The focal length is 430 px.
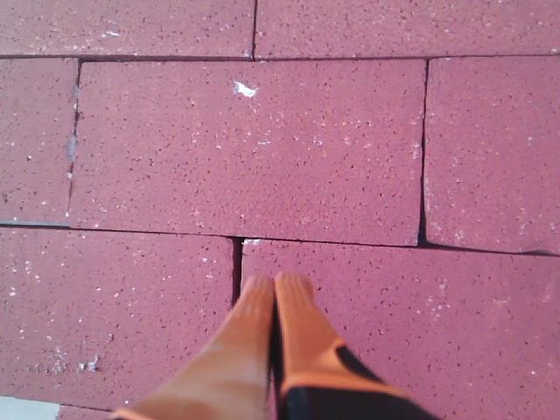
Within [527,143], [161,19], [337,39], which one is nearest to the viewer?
[527,143]

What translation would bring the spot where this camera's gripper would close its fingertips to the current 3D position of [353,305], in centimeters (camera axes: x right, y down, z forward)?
(4.7, 4.0, 15.0)

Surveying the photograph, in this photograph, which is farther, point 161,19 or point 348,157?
point 161,19

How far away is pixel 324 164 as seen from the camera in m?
0.28

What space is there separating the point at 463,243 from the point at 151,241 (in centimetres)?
20.2

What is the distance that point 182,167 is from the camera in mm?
296

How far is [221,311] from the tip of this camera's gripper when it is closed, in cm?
17.6

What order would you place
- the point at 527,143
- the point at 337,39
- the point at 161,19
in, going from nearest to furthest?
1. the point at 527,143
2. the point at 337,39
3. the point at 161,19

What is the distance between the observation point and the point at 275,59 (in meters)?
0.29

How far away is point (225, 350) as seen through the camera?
7.8 cm

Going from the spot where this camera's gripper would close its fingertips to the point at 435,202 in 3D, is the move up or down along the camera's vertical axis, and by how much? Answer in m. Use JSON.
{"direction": "up", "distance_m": 0.025}

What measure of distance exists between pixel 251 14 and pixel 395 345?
0.23 metres

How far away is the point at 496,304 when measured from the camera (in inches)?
10.10

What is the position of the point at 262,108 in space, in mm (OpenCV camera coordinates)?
(-11, -56, 288)

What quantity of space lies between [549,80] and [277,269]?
0.20m

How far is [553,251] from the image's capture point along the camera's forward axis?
0.25 m

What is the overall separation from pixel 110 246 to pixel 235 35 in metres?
0.17

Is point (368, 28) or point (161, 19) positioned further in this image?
point (161, 19)

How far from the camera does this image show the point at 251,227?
28.5 centimetres

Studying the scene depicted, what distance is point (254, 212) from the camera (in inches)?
11.24

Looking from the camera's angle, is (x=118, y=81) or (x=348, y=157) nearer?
(x=348, y=157)

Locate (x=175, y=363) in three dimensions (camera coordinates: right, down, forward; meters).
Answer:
(-0.069, 0.115, 0.290)

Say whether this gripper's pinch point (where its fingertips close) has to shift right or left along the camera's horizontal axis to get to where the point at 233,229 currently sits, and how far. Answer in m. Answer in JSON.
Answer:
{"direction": "left", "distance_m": 0.030}

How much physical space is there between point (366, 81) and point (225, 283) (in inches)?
6.31

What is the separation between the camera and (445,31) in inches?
10.61

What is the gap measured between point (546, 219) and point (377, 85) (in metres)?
0.13

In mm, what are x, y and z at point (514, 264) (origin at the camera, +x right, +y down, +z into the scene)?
(139, 43, 256)
